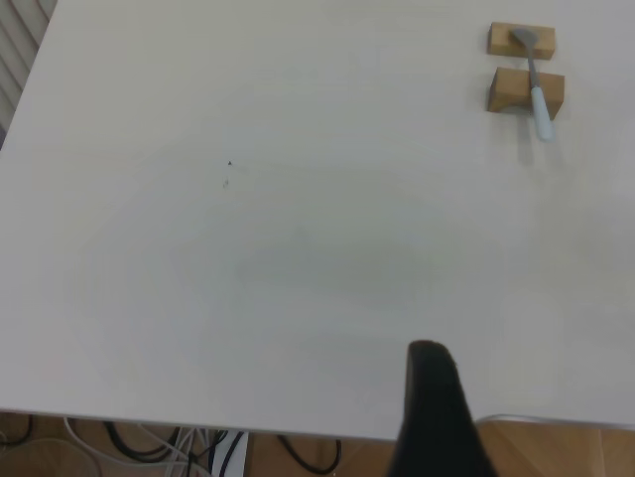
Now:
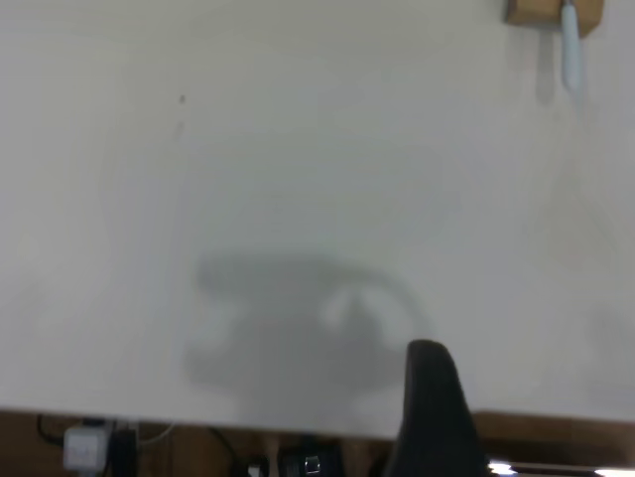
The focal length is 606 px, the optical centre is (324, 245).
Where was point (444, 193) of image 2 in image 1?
[448, 231]
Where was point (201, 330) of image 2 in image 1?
[233, 343]
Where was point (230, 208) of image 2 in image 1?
[263, 243]
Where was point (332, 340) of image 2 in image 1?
[353, 352]
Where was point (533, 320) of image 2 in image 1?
[538, 335]
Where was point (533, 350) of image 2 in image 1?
[541, 362]
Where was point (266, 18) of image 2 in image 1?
[297, 109]
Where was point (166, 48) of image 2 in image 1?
[217, 128]
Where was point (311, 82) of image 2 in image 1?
[333, 151]
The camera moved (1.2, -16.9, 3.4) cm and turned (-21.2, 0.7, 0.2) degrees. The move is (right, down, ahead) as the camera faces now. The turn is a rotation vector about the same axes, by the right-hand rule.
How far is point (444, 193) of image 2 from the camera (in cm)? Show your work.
Match in image 1: (448, 231)
Lens distortion: small
Without the rotation = (448, 231) rotated by (21.2, -0.7, -0.2) degrees = (450, -6)
Parallax in y = -6 - 193 = -199 px
Pixels from centre = -6 - 245 = -251 px
Depth = (focal length * move down - pixels from centre * move ahead) / parallax = (606 * (-16.9) - (-251) * 3.4) / (-199) = (-10241.4 - (-853.4)) / (-199) = -9388 / (-199) = 47.2 cm
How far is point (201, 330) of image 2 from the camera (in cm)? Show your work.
Match in image 1: (233, 343)
Lens distortion: small
Without the rotation = (233, 343) rotated by (21.2, -0.7, -0.2) degrees = (224, 116)
Parallax in y = 116 - 330 = -214 px
Pixels from centre = 116 - 245 = -129 px
Depth = (focal length * move down - pixels from centre * move ahead) / parallax = (606 * (-16.9) - (-129) * 3.4) / (-214) = (-10241.4 - (-438.6)) / (-214) = -9802.8 / (-214) = 45.8 cm
